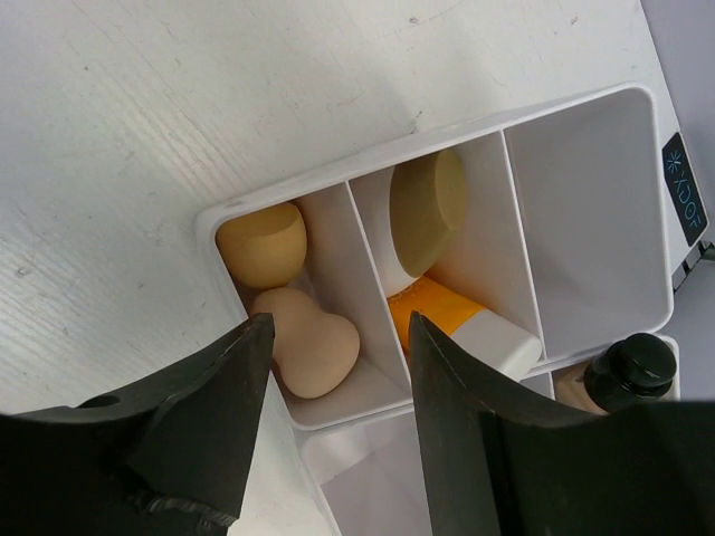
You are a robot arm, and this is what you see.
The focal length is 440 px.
viewer distance to point (220,214):
16 cm
closer: point (339,145) or point (394,240):
Point (394,240)
point (89,376) depth value:
21 cm
